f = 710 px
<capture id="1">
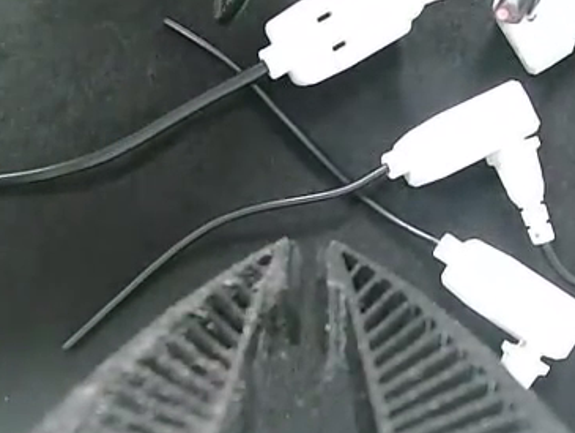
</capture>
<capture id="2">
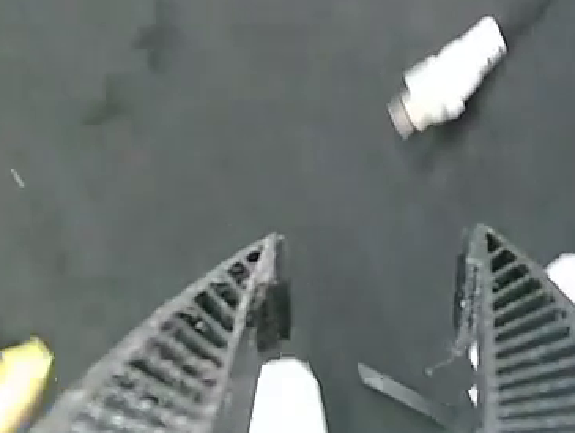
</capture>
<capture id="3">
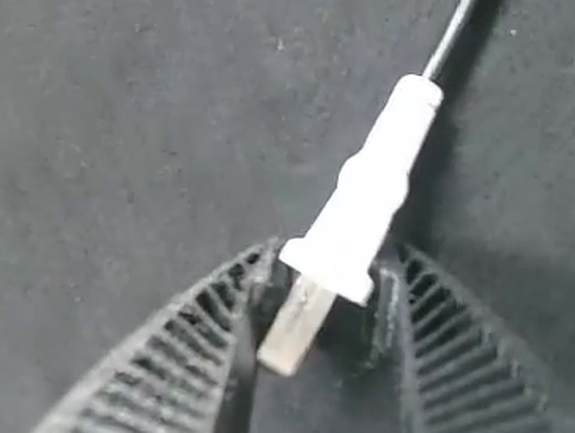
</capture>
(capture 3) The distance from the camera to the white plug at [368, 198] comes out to 11.4 centimetres.
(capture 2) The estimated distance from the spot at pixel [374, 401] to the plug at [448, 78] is 12.0 centimetres.
